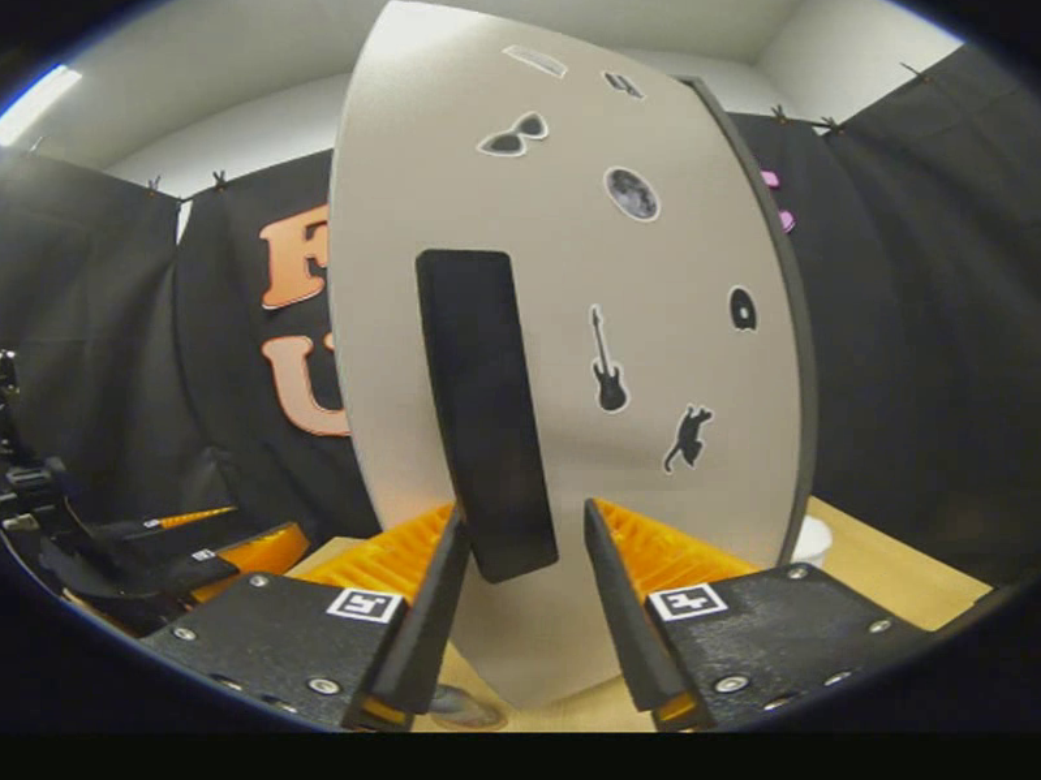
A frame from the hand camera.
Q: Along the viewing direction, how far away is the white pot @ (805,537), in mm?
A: 260
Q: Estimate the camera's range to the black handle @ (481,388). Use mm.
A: 117
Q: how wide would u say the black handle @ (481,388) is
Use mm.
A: 29
